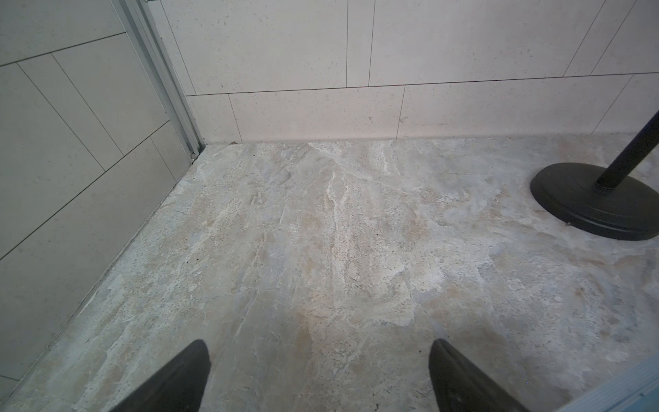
Input: Point (x=74, y=241) or point (x=159, y=302), farther from camera? Reply in plain English.
Output: I think point (x=74, y=241).
Input: What is the depth value of point (x=93, y=325)? Answer in millimeters. Reply in plain English.
Output: 214 mm from the camera.
Input: Measure how much further back point (x=366, y=159) is relative to point (x=297, y=308). Answer in millimeters. Reply in plain English.
Output: Around 156 mm, I think.
Input: distance camera point (x=519, y=219)
Answer in millimeters. Reply in plain English.
Output: Roughly 265 mm.
Input: Looking at this photo, what's the depth of point (x=203, y=49)? Answer in millimeters. Reply in plain English.
Output: Depth: 373 mm.
Input: How far from point (x=74, y=241) is point (x=366, y=159)? Answer in millimeters. Reply in plain English.
Output: Estimated: 398 mm.
